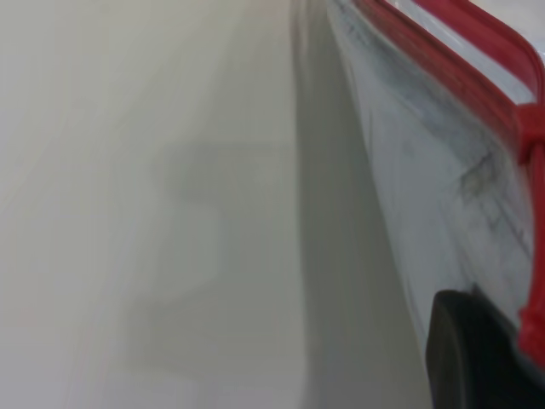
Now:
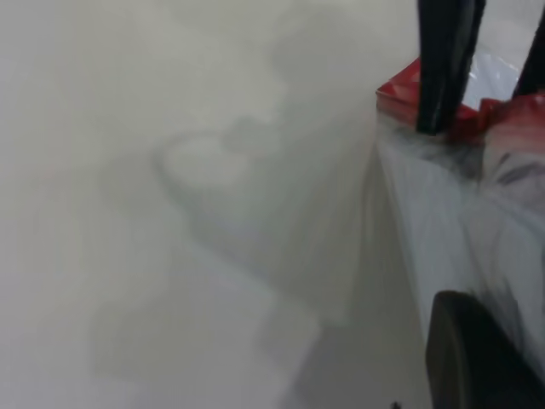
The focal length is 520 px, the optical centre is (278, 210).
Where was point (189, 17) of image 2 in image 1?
out of view
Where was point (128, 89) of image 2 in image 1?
out of view
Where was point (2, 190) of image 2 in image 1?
[157, 43]
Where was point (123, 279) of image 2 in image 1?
[252, 124]
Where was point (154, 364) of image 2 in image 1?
[273, 190]
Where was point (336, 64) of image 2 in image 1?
out of view
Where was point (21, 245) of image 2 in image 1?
[171, 86]
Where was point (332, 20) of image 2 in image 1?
out of view
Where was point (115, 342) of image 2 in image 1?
[242, 169]
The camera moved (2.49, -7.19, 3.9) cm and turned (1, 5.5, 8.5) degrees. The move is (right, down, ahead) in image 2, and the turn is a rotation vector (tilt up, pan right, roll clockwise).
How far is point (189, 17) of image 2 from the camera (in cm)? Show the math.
In image 1: out of view, so can't triangulate
Estimated depth: about 35.0 cm
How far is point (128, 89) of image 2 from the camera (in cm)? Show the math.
In image 1: out of view, so can't triangulate
Estimated depth: about 31.4 cm
